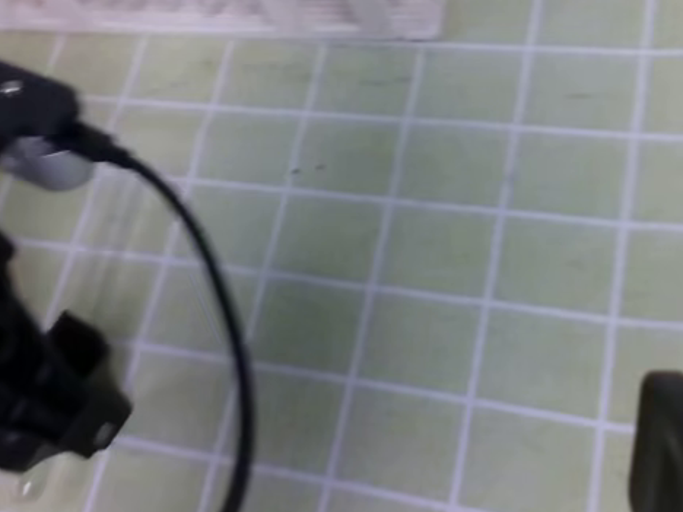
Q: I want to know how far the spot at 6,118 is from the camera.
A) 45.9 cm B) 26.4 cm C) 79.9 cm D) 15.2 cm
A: B
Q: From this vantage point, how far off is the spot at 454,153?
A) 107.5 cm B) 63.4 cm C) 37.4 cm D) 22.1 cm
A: C
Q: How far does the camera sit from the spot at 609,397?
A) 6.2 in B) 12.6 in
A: B
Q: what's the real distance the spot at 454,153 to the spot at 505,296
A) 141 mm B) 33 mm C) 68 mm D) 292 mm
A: C
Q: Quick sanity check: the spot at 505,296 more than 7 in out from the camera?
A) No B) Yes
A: B
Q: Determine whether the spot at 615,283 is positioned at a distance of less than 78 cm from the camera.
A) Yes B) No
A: A
